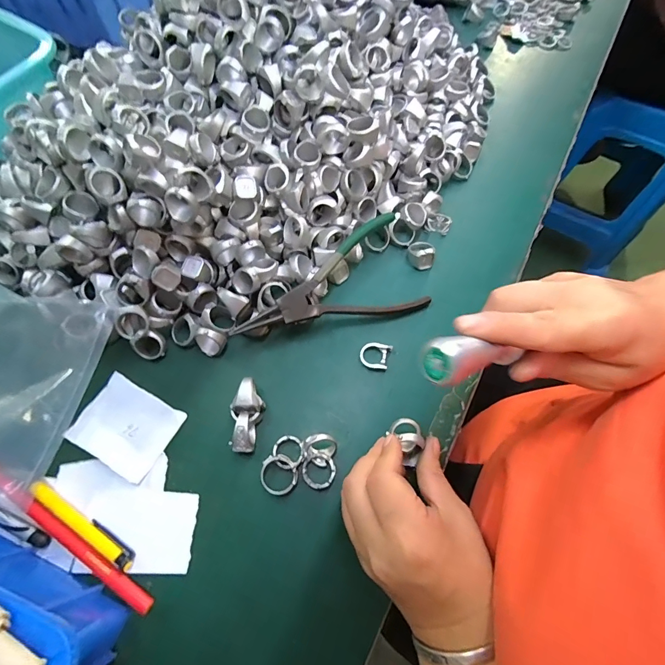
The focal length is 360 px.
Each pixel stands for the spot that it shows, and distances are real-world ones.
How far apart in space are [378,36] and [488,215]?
20.6 cm

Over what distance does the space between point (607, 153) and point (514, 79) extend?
906 mm

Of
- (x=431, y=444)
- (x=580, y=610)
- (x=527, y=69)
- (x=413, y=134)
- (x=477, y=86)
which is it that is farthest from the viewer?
(x=527, y=69)

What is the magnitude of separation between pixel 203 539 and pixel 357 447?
0.12 m

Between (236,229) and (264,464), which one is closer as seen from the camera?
(264,464)

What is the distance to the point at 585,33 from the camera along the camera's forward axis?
1.557 feet

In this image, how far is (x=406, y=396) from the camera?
0.29 metres

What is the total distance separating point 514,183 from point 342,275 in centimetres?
22.0

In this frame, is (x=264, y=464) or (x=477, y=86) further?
(x=477, y=86)

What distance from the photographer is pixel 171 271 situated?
0.29 meters

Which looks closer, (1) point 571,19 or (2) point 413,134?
(2) point 413,134

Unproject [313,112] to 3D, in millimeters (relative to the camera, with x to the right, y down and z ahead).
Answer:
(-17, -197, 326)

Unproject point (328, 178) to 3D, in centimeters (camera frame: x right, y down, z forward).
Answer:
(-0.3, -13.7, 32.4)

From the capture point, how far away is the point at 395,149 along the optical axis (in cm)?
37.5

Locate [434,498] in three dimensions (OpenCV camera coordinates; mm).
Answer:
(64, 104, 229)

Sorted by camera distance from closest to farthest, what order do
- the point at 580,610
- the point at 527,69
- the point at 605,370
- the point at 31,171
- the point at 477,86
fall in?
the point at 580,610, the point at 605,370, the point at 31,171, the point at 477,86, the point at 527,69

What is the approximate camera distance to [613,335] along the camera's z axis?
0.18 metres

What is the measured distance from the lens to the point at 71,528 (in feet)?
0.80

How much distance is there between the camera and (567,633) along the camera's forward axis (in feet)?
0.51

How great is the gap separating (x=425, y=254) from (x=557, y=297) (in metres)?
0.15

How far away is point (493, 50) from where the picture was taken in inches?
18.35

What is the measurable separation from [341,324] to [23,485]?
25.9cm

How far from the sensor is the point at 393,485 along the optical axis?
8.31 inches
